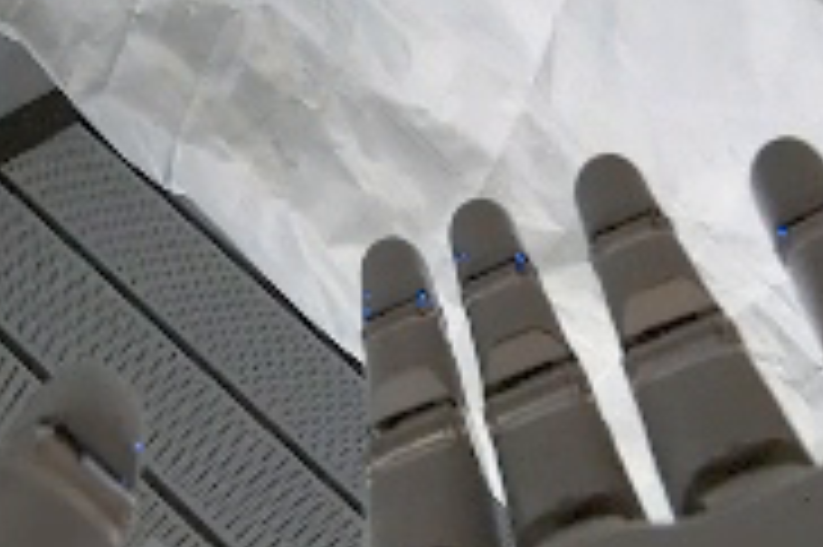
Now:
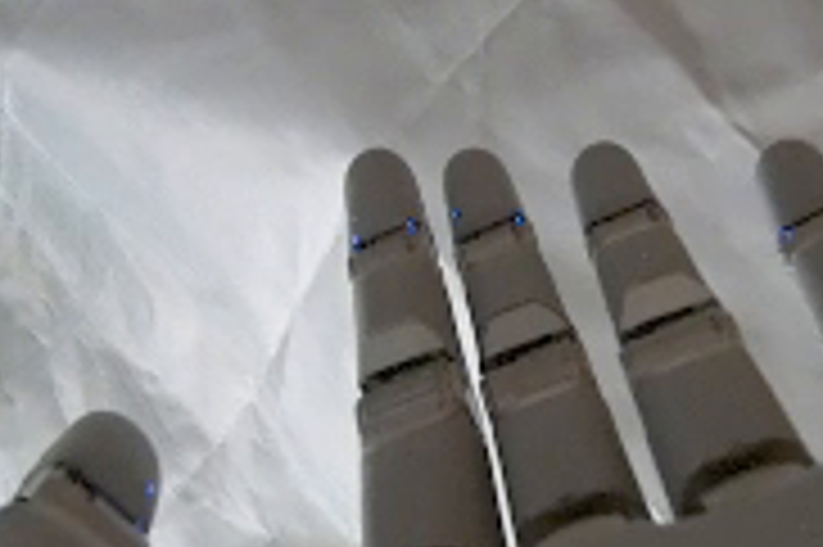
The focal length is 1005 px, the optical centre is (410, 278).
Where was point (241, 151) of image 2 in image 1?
out of view
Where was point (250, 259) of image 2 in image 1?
out of view
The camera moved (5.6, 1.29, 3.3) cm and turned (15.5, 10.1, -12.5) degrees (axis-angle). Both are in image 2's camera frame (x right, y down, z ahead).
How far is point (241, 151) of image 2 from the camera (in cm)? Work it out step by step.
Same point in image 1: out of view, so can't triangulate
Depth ≈ 53.7 cm
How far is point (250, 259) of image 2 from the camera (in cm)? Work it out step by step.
Same point in image 1: out of view, so can't triangulate
Depth ≈ 56.6 cm
